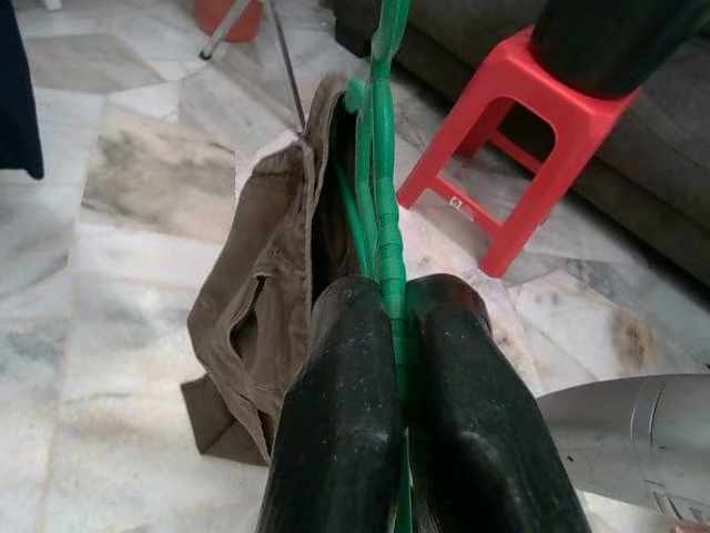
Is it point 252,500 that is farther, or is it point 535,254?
point 535,254

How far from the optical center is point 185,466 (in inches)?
27.55

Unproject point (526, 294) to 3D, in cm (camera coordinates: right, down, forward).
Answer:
(41.8, 7.3, 110.9)

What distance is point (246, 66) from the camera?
129.9 centimetres

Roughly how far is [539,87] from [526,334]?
21.14 inches

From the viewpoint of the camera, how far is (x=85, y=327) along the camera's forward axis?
2.523 feet

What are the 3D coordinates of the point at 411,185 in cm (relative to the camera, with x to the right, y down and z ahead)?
(13.5, -20.5, 114.7)

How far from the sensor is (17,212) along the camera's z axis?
0.847 m

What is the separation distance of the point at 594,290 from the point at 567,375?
301mm

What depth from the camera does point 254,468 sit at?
2.406 feet

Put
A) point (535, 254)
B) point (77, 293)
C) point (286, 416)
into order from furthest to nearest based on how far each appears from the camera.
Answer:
point (535, 254), point (77, 293), point (286, 416)

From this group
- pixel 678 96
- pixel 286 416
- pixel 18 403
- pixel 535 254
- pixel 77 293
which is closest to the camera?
pixel 286 416

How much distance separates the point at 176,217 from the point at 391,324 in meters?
0.958

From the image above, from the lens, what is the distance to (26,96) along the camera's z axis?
26.54 inches

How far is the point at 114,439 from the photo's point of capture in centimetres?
68.6

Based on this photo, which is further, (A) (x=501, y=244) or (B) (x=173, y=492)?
(A) (x=501, y=244)

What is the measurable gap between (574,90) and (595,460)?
0.738m

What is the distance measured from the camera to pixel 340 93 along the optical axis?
0.397 feet

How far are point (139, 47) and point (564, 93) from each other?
3.559 feet

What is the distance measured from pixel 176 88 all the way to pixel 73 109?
25.0 centimetres

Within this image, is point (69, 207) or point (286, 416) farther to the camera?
point (69, 207)

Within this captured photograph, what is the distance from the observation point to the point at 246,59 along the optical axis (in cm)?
131.8

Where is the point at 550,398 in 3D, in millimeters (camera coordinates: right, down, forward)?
(160, 110, 369)
